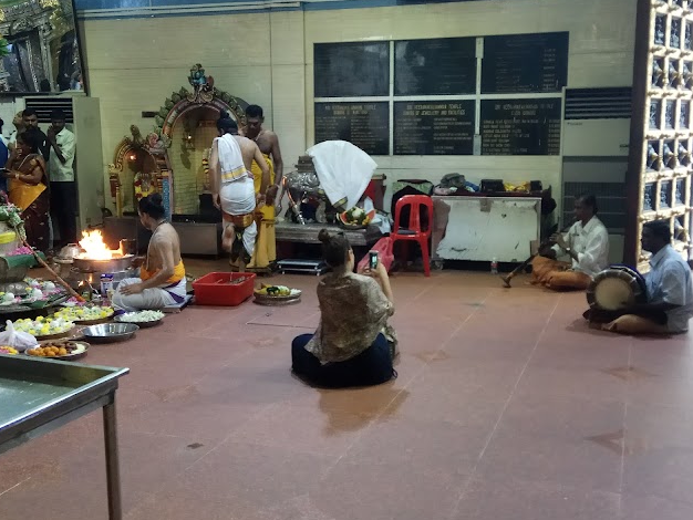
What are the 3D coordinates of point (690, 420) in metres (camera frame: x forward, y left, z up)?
(4.75, -2.10, -0.98)

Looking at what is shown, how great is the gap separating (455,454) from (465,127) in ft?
21.7

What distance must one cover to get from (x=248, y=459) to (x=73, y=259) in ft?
14.7

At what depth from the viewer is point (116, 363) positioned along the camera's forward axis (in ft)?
19.6

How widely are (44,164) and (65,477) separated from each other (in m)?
7.79

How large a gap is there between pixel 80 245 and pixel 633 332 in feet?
18.4

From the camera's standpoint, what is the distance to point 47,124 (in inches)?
447

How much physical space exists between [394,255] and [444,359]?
4.01 m

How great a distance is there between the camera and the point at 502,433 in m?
4.58

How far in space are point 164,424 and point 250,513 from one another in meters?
1.33

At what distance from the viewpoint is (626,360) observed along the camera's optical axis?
5997mm

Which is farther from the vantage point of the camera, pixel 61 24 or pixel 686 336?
pixel 61 24

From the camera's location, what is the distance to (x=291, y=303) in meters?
8.02

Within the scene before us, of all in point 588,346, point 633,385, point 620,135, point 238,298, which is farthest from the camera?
point 620,135

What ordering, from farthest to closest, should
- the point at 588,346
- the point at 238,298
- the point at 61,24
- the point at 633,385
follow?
the point at 61,24
the point at 238,298
the point at 588,346
the point at 633,385

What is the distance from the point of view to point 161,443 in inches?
175

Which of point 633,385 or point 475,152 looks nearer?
point 633,385

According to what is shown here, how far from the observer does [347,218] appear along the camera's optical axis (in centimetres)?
977

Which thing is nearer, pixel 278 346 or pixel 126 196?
pixel 278 346

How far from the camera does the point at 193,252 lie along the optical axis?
10.8 metres

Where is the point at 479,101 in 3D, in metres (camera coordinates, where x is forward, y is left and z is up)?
(10.06, -1.72, 2.05)

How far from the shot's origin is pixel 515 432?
4.59 meters

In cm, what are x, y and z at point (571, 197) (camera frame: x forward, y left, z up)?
(968, -280, 78)
